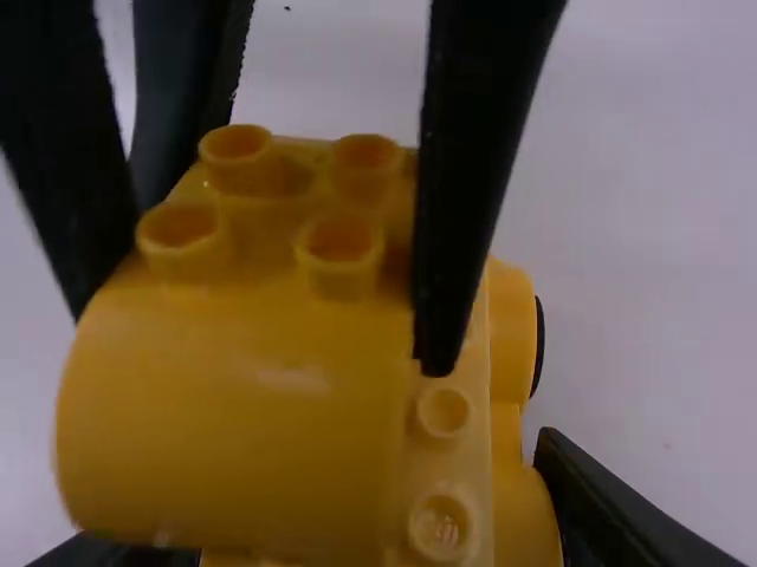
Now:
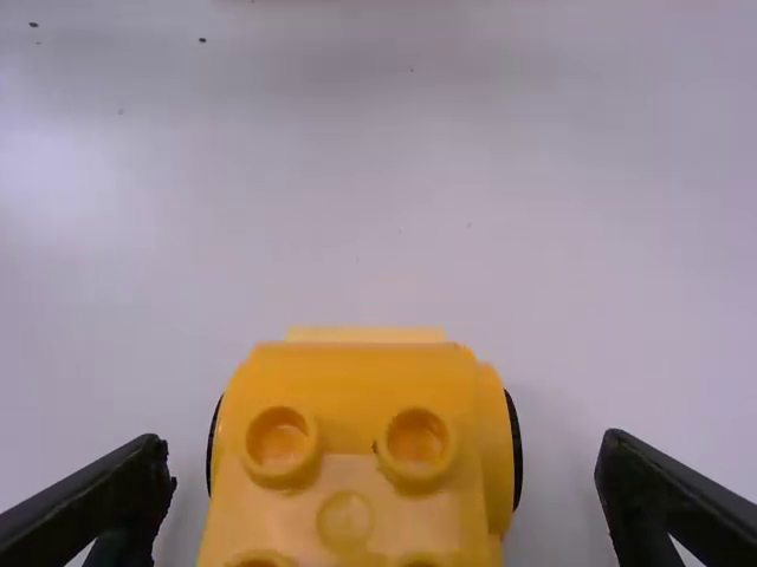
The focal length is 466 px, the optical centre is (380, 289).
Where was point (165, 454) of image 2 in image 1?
on the gripper
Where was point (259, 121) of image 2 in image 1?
[337, 83]
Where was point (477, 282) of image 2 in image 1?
[538, 242]
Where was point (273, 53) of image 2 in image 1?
[353, 23]
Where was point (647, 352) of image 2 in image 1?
[705, 320]
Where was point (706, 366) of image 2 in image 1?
out of view
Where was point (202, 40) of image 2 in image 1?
[286, 9]
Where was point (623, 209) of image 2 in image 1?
[692, 187]
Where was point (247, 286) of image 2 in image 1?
hidden
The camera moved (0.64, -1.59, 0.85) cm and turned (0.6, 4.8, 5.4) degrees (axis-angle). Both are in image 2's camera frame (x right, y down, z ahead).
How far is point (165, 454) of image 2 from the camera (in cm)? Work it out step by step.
Match in image 1: it moves with the camera, so can't triangulate
Depth by eye ~ 9.5 cm
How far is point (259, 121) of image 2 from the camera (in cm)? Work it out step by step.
Match in image 1: (337, 83)
Lens distortion: small
Without the rotation = (337, 83) rotated by (-0.6, -4.8, -5.4) degrees = (278, 93)
Parallax in y = 93 - 121 = -28 px
Pixels from centre = 93 - 289 = -196 px
Depth = (focal length * move down - pixels from centre * move ahead) / parallax = (466 * (-1.59) - (-196) * 0.85) / (-28) = (-740.94 - (-166.6)) / (-28) = -574.34 / (-28) = 20.5 cm
